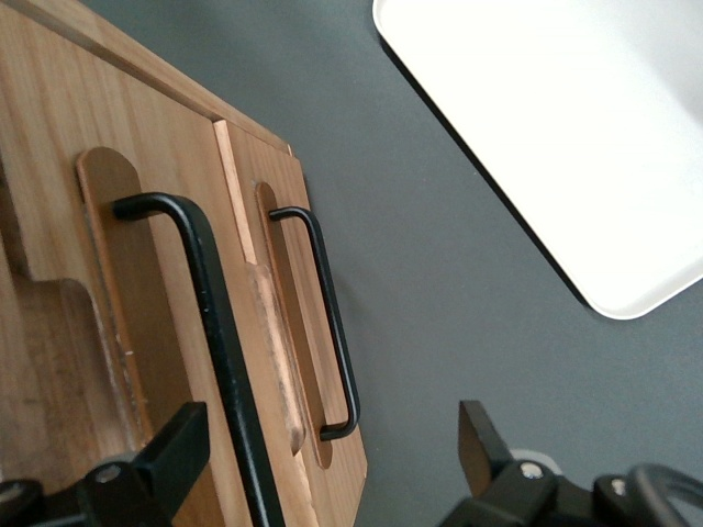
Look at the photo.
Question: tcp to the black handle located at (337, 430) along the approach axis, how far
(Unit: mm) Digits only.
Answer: 137

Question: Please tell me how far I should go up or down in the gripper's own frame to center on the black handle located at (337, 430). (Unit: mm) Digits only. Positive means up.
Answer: -84

